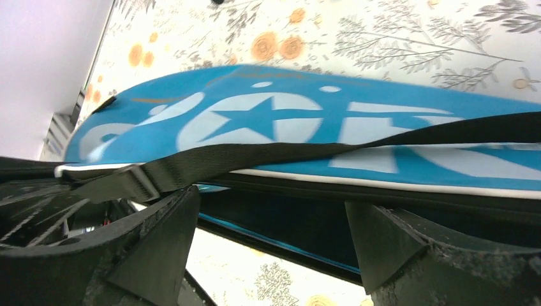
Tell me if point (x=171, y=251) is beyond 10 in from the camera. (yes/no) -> no
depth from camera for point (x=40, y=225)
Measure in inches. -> The depth is 8.8 in.
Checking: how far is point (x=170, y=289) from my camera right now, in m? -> Estimated at 0.108 m.
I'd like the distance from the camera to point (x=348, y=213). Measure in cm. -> It's roughly 14.2 cm from the lens.
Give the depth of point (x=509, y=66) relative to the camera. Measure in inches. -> About 9.1 in from the camera.
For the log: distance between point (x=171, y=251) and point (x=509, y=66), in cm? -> Straight line: 29.2 cm.
